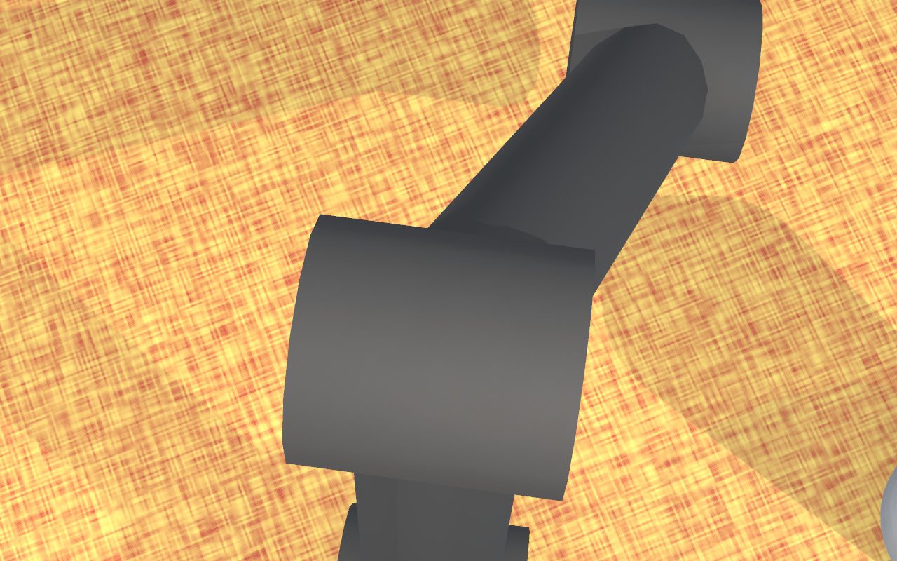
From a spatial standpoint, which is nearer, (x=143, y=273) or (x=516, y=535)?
(x=516, y=535)

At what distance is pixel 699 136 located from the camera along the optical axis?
642mm

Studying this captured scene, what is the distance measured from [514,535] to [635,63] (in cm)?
19.5

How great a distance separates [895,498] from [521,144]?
337 mm

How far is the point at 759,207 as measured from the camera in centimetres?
81.6

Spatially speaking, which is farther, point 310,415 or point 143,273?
point 143,273

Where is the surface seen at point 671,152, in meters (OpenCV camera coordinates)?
(0.081, -0.046, 0.574)

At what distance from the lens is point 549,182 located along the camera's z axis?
480 mm

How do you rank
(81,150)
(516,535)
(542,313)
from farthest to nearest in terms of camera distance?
1. (81,150)
2. (516,535)
3. (542,313)

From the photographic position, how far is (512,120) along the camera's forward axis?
83.0 centimetres

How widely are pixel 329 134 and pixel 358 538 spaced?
0.267 meters

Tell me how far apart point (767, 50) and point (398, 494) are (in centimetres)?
46.1

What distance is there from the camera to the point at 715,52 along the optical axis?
62.9cm

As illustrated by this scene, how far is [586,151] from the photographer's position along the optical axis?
508 mm

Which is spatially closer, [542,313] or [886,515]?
[542,313]

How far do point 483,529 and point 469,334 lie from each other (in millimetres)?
122

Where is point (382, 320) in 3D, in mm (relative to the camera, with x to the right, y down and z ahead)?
(-17, 10, 398)

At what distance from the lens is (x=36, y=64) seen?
839 mm

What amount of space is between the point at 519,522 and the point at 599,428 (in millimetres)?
62

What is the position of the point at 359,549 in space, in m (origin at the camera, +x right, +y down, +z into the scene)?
(-0.035, 0.106, 0.627)

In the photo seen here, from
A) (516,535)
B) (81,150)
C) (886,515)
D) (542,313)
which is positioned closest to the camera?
(542,313)

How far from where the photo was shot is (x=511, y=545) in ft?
2.078

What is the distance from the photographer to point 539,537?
77.0 cm
